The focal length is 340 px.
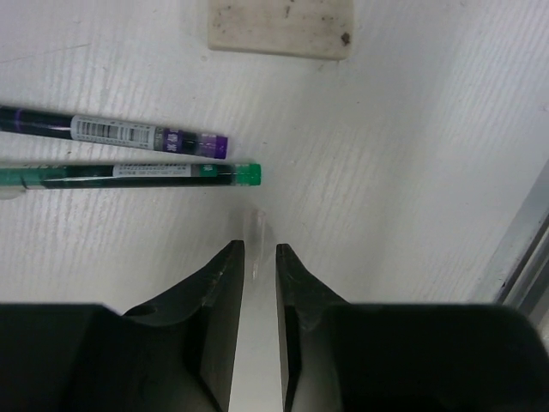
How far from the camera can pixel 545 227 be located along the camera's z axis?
0.18 metres

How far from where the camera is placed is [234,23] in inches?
4.65

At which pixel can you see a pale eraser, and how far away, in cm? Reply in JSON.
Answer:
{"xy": [282, 26], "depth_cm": 12.0}

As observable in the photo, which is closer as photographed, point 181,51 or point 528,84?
point 181,51

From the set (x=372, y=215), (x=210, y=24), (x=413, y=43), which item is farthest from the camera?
(x=372, y=215)

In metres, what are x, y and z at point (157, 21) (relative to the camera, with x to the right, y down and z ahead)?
(-0.042, -0.070, 0.123)

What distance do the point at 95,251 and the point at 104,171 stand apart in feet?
0.13

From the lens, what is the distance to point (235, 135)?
14.0cm

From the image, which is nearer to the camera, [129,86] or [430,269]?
[129,86]

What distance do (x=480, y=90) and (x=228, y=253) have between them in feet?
0.44

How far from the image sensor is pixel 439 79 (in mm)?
145

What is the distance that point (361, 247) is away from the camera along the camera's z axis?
0.17 meters

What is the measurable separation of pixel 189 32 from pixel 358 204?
0.10 m

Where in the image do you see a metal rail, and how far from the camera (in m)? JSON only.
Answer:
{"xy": [523, 249], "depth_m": 0.180}

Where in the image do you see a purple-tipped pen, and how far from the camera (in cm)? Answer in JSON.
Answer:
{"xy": [112, 132], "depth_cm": 12.4}

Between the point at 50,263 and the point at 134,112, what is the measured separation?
7.6 centimetres

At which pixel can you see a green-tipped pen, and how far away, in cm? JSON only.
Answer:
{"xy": [129, 174], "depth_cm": 13.0}

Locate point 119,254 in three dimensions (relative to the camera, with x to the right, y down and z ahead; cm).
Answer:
(-6.7, 1.9, 14.8)

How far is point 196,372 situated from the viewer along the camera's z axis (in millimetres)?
63

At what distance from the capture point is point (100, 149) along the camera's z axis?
13.3 cm

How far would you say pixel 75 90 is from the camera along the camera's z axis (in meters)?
0.13
